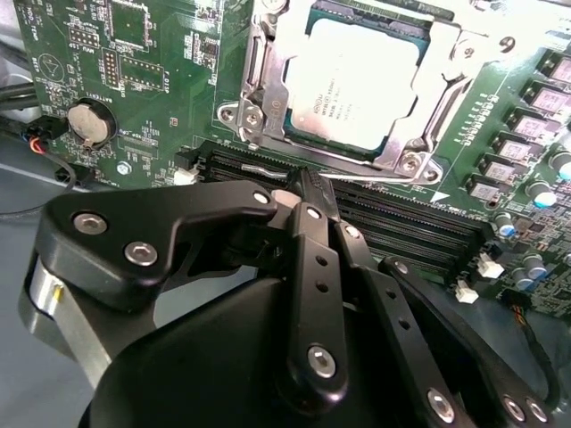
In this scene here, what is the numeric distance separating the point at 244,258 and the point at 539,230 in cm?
14.1

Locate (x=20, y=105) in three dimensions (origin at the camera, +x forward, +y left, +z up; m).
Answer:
(0.188, 0.143, 0.057)

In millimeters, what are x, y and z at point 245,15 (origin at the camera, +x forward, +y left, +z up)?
(132, 15, 74)

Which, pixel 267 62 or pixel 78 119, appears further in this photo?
pixel 78 119

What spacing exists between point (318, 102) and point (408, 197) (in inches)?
2.55

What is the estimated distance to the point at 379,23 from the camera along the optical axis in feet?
0.396

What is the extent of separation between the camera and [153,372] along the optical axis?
0.057 m

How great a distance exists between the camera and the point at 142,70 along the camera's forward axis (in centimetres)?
15.4

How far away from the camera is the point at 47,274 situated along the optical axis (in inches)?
2.83

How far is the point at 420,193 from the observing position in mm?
164

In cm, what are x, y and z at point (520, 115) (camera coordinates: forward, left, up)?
(13.1, -8.8, 3.6)

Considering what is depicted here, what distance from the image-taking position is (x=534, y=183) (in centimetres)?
15.0

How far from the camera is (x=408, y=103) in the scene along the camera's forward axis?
0.440ft

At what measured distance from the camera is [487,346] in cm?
9.8

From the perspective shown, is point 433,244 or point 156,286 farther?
point 433,244

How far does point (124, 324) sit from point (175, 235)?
0.074 ft

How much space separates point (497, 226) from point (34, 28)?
0.224 metres

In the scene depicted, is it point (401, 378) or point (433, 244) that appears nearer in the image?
point (401, 378)

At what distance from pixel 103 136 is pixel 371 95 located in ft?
0.420

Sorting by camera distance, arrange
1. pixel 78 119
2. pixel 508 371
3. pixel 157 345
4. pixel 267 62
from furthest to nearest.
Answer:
pixel 78 119 > pixel 267 62 > pixel 508 371 > pixel 157 345

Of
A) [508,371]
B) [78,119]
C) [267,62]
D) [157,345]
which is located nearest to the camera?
[157,345]

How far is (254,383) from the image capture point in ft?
0.210

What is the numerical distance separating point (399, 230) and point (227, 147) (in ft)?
0.307
